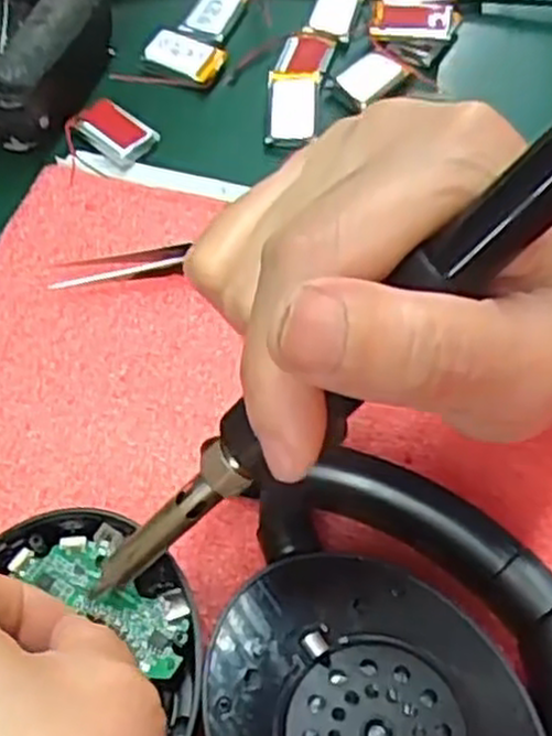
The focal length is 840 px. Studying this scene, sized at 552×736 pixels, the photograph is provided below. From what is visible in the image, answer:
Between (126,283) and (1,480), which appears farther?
(126,283)

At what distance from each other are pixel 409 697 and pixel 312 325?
0.103m

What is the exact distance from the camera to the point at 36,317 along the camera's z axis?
28.1cm

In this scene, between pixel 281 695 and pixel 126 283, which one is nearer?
pixel 281 695

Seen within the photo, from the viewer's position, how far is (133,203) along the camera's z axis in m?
0.308

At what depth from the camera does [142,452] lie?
0.842ft

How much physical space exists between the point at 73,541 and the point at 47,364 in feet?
0.237

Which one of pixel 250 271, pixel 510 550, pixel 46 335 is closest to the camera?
pixel 250 271

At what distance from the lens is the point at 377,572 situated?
0.211m

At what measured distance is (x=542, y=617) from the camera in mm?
209

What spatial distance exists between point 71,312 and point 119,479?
6.5 cm

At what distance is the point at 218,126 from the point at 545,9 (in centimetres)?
15.3

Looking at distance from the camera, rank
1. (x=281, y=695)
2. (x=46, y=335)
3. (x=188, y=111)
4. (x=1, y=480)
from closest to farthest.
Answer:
(x=281, y=695)
(x=1, y=480)
(x=46, y=335)
(x=188, y=111)

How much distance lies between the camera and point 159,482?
25.1 centimetres

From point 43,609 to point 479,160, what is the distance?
0.141 m

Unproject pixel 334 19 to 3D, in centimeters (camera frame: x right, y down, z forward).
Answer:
(2.5, -15.4, 38.9)

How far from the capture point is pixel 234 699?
19.4cm

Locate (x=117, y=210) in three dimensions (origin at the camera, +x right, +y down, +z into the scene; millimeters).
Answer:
(-58, -56, 306)

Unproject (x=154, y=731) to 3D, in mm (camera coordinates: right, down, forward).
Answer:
(-22, 67, 150)

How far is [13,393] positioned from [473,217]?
6.57 inches

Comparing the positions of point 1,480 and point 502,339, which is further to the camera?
point 1,480

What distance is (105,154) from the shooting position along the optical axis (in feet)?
1.078

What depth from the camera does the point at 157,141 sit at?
13.11 inches
